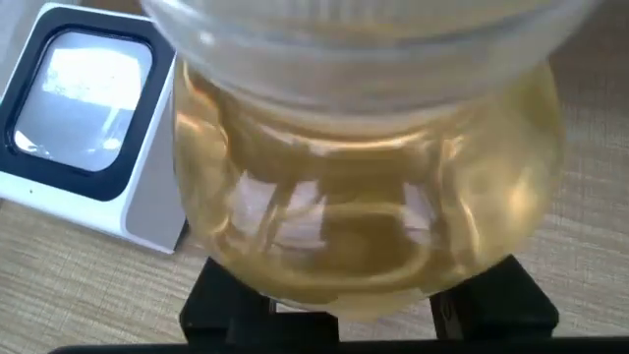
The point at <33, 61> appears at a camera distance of 175 millimetres.
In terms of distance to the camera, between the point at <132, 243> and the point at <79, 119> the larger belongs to the point at <132, 243>.
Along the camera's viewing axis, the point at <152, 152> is 161 millimetres out.
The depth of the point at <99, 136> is 163 millimetres.
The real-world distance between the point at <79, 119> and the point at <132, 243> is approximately 92 millimetres.
